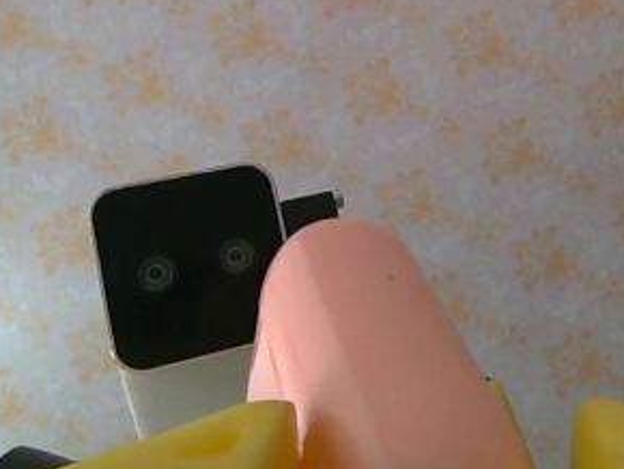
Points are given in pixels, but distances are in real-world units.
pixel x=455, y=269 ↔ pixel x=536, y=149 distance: 12 centimetres.
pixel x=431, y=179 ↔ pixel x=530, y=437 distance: 23 centimetres.
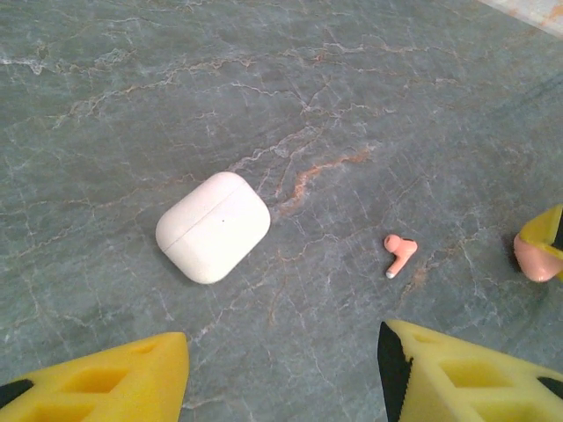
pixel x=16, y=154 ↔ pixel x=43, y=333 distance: 9 centimetres.
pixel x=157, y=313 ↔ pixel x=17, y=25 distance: 17 centimetres.
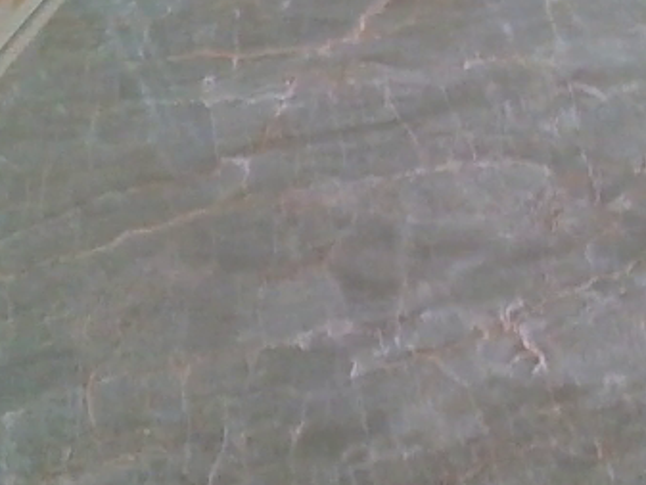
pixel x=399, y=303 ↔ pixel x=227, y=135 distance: 10 centimetres.
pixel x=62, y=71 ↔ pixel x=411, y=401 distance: 22 centimetres.
